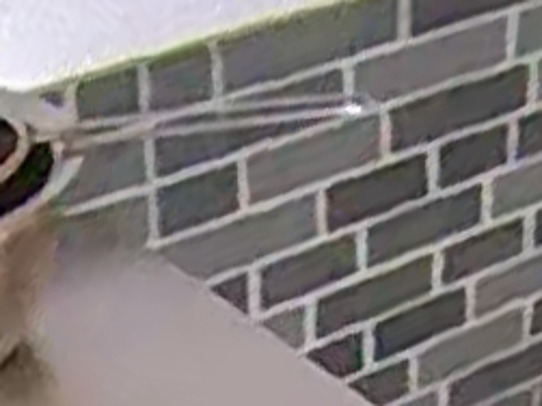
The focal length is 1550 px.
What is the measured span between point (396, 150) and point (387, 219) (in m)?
0.080

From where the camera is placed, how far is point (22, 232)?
3.586ft

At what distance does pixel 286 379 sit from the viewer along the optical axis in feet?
3.592

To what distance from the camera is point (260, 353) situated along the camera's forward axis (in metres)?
1.138

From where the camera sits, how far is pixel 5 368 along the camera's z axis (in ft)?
3.713

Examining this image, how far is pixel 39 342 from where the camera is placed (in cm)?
115.4

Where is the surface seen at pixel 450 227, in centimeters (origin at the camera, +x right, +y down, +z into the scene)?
(21.2, 3.0, 186.4)

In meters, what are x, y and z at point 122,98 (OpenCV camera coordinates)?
(-0.141, -0.099, 1.461)

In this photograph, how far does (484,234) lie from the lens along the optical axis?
1909mm

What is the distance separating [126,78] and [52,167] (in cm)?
34.9

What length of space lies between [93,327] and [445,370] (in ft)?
2.833

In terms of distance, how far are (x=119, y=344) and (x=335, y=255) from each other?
1.858 ft

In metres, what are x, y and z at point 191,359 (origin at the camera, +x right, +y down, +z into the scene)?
(-0.060, 0.117, 1.155)

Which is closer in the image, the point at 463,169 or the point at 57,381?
the point at 57,381

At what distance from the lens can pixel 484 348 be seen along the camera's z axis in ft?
6.558

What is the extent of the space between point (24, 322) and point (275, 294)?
0.583m

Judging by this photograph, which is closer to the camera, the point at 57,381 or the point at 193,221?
the point at 57,381

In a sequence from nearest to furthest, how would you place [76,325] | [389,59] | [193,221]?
[76,325] → [193,221] → [389,59]

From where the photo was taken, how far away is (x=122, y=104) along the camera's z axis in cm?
146.7

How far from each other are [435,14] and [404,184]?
20.8 cm

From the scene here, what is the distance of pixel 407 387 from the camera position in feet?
6.236

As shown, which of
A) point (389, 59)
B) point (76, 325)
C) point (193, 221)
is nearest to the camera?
point (76, 325)
